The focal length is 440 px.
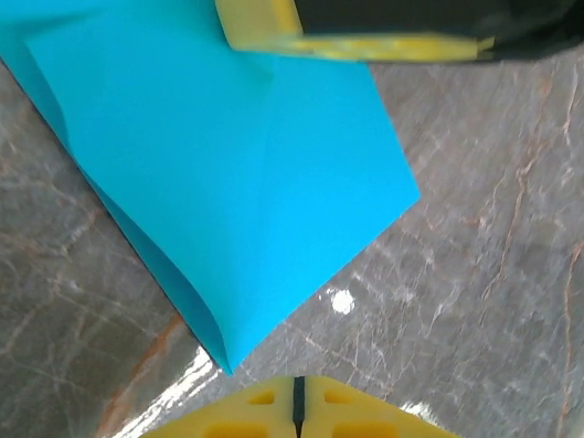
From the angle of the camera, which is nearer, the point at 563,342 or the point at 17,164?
the point at 17,164

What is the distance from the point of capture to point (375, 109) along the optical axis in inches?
5.80

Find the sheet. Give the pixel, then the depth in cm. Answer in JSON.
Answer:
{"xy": [243, 193], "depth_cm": 12.0}

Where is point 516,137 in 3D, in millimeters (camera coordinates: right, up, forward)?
(100, 36, 194)

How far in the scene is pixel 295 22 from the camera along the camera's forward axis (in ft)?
0.277

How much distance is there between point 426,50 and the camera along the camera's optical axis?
9.7cm

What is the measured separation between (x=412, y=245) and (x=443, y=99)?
5.7 centimetres

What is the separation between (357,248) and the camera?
144 millimetres

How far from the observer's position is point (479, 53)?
0.099m

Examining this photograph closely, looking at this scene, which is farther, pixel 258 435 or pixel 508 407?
pixel 508 407

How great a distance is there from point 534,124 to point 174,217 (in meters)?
0.175

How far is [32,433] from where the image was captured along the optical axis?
9.4 centimetres

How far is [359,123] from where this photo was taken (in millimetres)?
143

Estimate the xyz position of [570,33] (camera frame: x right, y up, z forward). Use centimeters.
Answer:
(5.7, 3.8, 9.0)

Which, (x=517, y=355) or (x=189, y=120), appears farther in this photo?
(x=517, y=355)

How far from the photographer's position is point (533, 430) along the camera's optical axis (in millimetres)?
207

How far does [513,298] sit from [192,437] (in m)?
0.175

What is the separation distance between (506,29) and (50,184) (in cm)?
9.8
